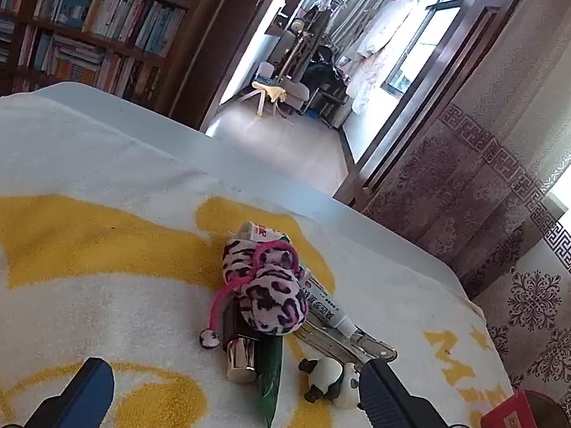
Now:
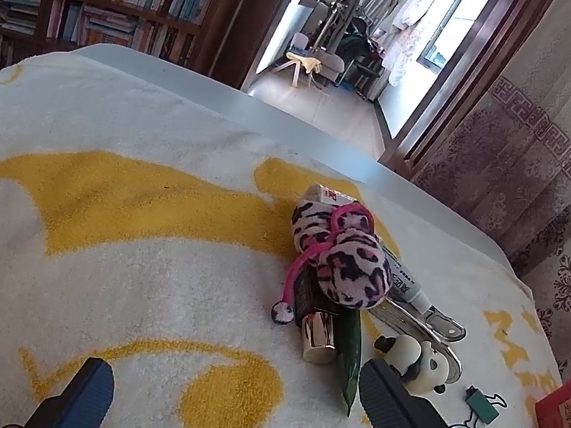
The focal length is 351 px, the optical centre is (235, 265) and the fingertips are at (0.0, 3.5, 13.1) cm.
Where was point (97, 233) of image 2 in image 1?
[51, 269]
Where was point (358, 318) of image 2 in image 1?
[281, 342]
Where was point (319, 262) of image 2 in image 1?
[242, 294]
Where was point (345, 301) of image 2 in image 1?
[262, 328]
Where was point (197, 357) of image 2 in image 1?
[131, 376]
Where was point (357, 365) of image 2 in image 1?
[274, 384]
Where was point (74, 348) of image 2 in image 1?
[29, 367]
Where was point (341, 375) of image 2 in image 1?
[259, 393]
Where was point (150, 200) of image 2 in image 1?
[97, 240]
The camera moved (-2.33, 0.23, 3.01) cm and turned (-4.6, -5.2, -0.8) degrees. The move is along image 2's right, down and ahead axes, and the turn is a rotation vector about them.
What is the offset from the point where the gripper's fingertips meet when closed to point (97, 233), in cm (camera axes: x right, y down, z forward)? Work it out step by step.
Same point in image 1: (51, 269)
Lens distortion: too large to triangulate
Depth ≈ 18.5 cm
Right of the camera ≈ -7.7 cm
Down from the camera ≈ -1.8 cm
Offset = (right, down, depth) - fingertips = (-7.7, -1.8, 18.5) - (0.0, 3.5, 13.1) = (-7.7, -5.3, 5.4) cm
Between the fingers? no
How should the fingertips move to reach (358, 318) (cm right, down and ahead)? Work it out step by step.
Same point in image 1: (281, 342)
Lens distortion: too large to triangulate
Depth ≈ 19.3 cm
Right of the camera ≈ 7.1 cm
Down from the camera ≈ 3.1 cm
Offset = (right, down, depth) - fingertips = (7.1, 3.1, 19.3) - (0.0, 3.5, 13.1) = (7.1, -0.4, 6.2) cm
Between the fingers? no
